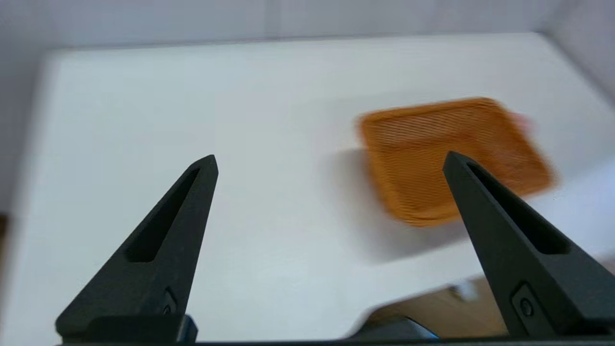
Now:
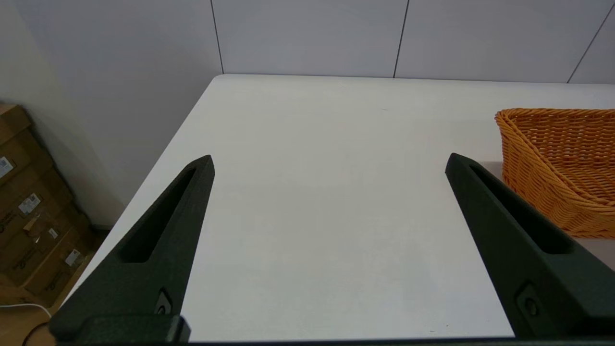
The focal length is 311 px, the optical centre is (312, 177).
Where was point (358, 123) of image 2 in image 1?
[236, 116]
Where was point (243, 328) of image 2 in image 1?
out of view
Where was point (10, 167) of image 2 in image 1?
out of view
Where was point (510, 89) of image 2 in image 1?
[381, 48]
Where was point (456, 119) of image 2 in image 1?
[330, 98]
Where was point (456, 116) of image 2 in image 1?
[330, 93]
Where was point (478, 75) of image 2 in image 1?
[353, 33]
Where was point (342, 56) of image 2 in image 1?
[211, 22]
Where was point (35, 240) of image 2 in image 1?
out of view
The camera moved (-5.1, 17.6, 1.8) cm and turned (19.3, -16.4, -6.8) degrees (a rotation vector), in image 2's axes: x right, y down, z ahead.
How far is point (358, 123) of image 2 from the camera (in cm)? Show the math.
Match in image 1: (236, 116)
Lens distortion: small
Corrected for the turn = (236, 116) rotated by (-19.3, 16.4, 6.8) degrees = (329, 219)
Disparity in y = 219 - 123 = 96 px
Pixels from centre = 219 - 177 = 42 px
Depth = (focal length * move down - pixels from centre * move ahead) / disparity = (311 * 17.6 - 42 * 1.8) / 96 = (5473.6 - 75.6) / 96 = 5398 / 96 = 56.2 cm
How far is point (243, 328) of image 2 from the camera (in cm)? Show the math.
Match in image 1: out of view, so can't triangulate
Depth by eye ≈ 27.7 cm
